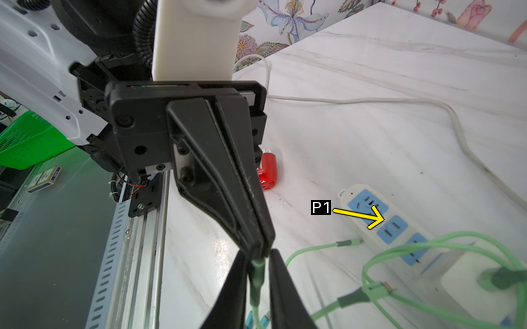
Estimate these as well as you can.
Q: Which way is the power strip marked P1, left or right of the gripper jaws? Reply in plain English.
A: Pretty sure it's right.
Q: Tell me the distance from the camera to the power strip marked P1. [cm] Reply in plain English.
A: It's roughly 22.0 centimetres from the lens.
